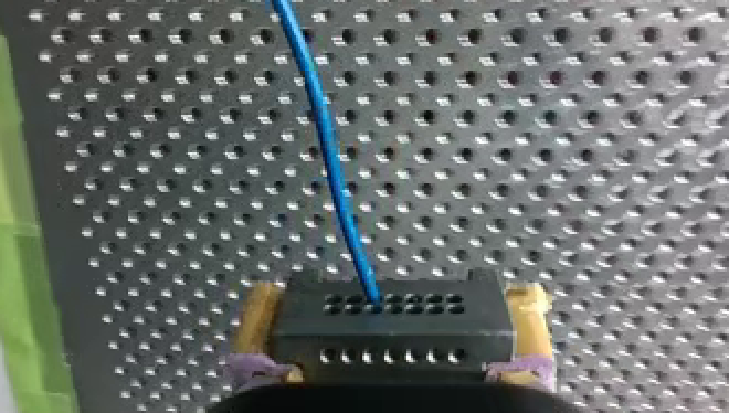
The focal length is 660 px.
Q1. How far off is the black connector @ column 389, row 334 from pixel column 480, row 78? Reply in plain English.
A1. A string stretched from pixel column 480, row 78 to the black connector @ column 389, row 334 would measure 23.0 cm.

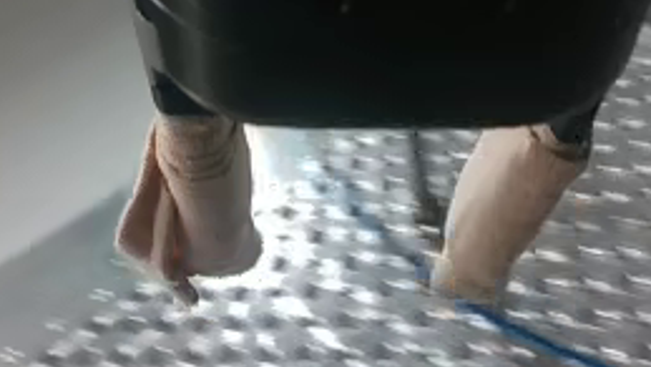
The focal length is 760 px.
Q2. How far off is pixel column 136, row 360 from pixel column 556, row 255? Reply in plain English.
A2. A string stretched from pixel column 556, row 255 to pixel column 136, row 360 would measure 16.0 cm.

